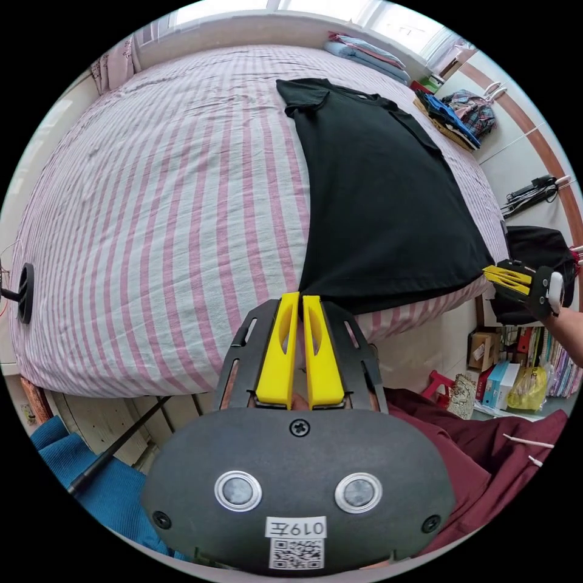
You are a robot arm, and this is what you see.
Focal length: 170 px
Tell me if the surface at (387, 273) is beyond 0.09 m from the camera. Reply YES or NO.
YES
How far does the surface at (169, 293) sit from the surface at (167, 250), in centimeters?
Approx. 5.5 cm
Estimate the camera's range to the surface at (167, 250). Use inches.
Approx. 6.9 in
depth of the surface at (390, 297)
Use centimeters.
Approx. 21.3 cm
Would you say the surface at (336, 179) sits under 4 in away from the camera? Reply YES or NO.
NO
